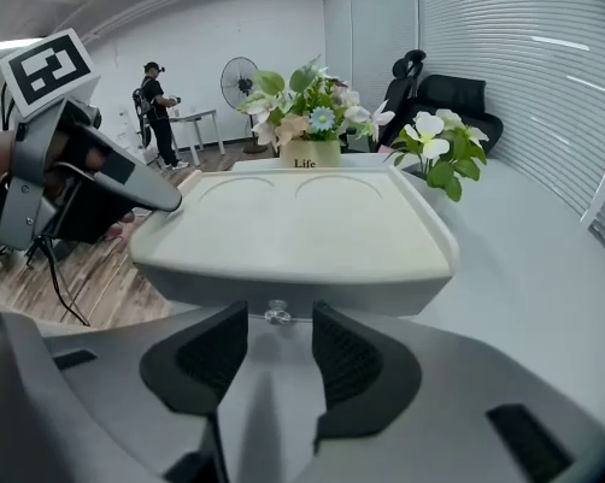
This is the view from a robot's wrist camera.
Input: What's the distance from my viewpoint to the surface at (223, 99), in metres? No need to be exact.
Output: 2.48 metres
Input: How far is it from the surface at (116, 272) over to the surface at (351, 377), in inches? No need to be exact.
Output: 63 inches
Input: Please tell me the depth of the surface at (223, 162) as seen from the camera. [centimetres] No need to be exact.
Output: 253 centimetres
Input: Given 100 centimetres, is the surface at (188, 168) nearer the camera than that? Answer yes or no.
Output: no
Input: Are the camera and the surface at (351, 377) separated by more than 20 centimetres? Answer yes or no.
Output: no
